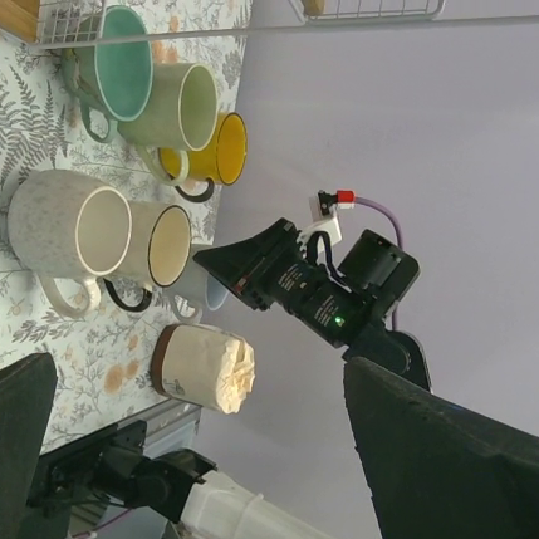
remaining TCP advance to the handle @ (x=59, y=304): 21.4cm.
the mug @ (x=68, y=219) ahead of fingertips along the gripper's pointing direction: 22.2cm.
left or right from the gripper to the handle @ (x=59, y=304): Left.
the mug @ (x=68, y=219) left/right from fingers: 10.7cm to the left.
